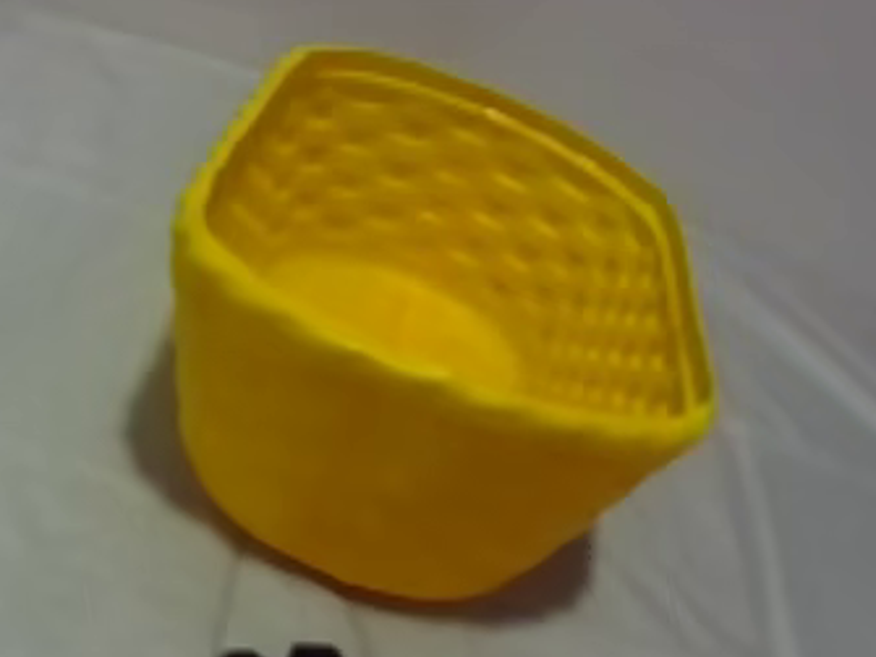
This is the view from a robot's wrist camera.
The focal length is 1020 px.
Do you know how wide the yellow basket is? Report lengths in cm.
15.8 cm
